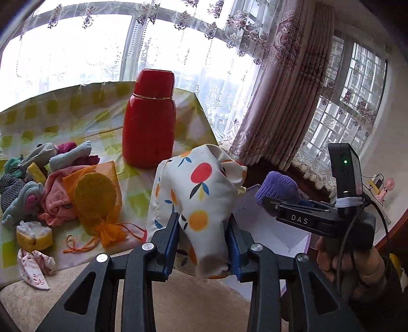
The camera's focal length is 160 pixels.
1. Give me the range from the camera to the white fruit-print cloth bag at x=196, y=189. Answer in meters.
0.103
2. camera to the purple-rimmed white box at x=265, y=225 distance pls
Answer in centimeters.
49.2
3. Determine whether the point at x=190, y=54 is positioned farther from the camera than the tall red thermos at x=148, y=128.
yes
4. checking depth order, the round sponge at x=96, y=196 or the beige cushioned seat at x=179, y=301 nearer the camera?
beige cushioned seat
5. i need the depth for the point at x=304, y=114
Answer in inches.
52.2
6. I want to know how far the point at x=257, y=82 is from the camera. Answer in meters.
1.066
